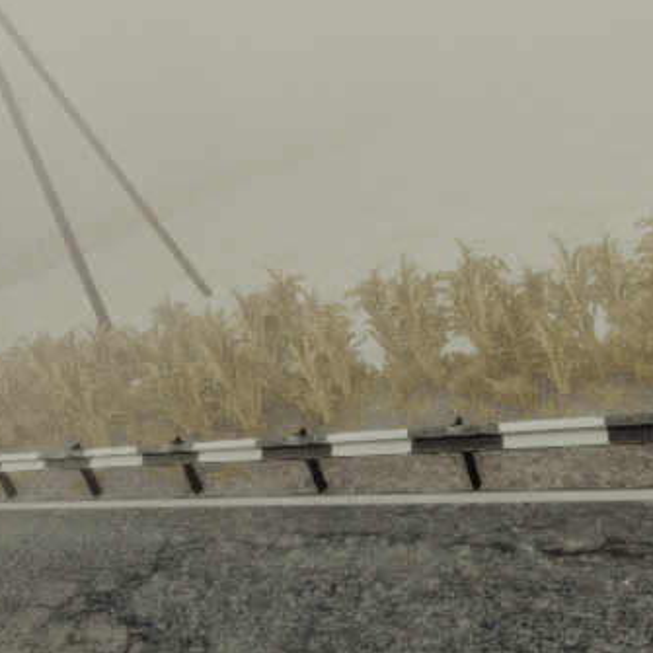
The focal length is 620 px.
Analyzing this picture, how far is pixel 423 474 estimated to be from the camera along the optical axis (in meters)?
7.78

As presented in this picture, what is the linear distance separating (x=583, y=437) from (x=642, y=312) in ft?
8.07

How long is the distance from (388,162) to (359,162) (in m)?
4.47

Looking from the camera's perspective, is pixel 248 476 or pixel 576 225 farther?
pixel 576 225

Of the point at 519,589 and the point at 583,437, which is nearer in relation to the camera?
the point at 519,589

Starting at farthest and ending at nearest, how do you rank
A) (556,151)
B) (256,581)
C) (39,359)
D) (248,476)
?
(556,151)
(39,359)
(248,476)
(256,581)

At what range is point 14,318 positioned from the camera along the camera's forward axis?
31.1 metres

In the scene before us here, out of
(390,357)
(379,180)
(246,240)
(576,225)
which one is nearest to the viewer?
(390,357)

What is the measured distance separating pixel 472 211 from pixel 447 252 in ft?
13.4

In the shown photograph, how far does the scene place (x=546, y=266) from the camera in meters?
14.1

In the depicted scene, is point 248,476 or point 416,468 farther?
point 248,476

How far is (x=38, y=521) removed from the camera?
9652 mm

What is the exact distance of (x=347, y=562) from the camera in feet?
21.7

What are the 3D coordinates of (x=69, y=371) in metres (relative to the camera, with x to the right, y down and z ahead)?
(-4.43, 0.70, 11.09)

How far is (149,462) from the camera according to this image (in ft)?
29.0

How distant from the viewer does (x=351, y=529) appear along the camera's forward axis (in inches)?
279

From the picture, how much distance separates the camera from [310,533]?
7253 mm

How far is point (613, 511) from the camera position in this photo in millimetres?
6039

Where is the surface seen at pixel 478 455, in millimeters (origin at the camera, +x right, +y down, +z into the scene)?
(1865, 1517, 7787)

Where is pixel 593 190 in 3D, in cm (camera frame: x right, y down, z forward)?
(826, -427, 1862)

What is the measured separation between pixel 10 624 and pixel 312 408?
174 inches
